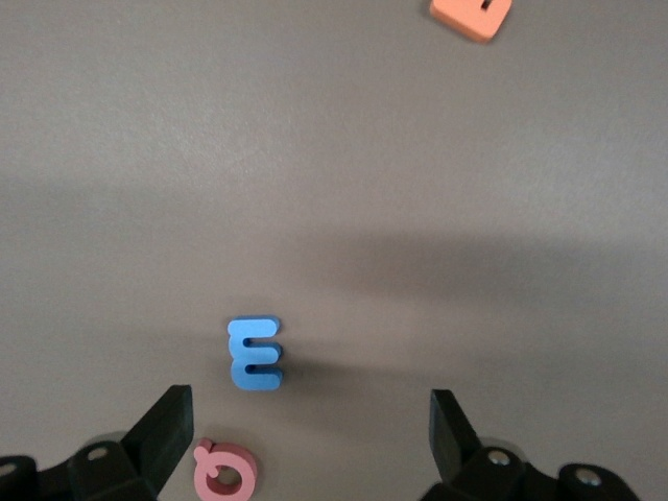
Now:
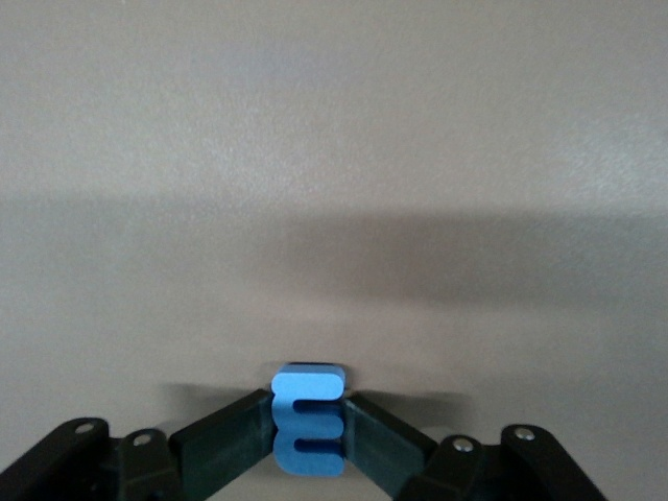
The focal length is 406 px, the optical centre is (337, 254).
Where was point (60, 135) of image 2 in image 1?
[60, 119]
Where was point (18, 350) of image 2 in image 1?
[14, 277]
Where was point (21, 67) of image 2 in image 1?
[34, 66]
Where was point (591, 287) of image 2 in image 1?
[426, 255]
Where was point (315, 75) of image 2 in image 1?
[251, 96]
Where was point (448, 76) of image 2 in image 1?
[340, 106]
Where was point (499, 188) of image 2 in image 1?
[369, 184]
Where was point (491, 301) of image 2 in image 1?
[361, 260]
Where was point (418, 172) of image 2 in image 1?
[316, 169]
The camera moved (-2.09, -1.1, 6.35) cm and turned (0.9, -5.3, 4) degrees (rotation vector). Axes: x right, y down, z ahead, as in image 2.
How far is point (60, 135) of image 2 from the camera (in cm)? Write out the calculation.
In image 1: (60, 119)
Lens distortion: small
Corrected for the turn = (60, 119) rotated by (-0.9, 5.3, -4) degrees = (105, 151)
Shift in x = 105 - 60 = 45 px
Pixels from centre = 105 - 337 = -232 px
Depth = (focal length × move right - pixels from centre × move ahead) / shift = (406 × (-2.09) - (-232) × 6.35) / 45 = (-848.54 - (-1473.2)) / 45 = 624.66 / 45 = 13.9 cm
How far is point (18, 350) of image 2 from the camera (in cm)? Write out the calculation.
In image 1: (14, 277)
Lens distortion: small
Corrected for the turn = (14, 277) rotated by (-0.9, 5.3, -4) degrees = (73, 302)
Shift in x = 73 - 18 = 55 px
Pixels from centre = 73 - 337 = -264 px
Depth = (focal length × move right - pixels from centre × move ahead) / shift = (406 × (-2.09) - (-264) × 6.35) / 55 = (-848.54 - (-1676.4)) / 55 = 827.86 / 55 = 15.1 cm
